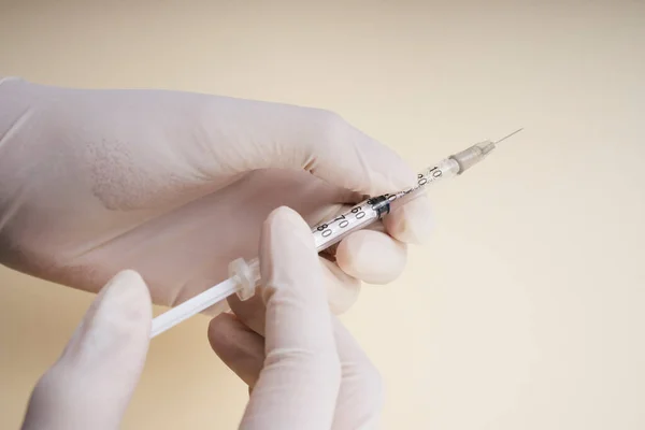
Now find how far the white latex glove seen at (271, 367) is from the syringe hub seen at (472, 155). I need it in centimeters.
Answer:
9.6
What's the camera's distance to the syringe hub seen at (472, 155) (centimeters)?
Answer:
29.3
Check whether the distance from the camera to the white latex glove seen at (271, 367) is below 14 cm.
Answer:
no
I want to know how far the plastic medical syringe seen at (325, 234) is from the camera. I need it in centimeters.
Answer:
28.2
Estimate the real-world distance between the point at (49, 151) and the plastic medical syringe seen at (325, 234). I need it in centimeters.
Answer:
9.1
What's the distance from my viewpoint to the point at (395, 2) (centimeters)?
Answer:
38.9
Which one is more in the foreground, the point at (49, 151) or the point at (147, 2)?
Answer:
point at (49, 151)
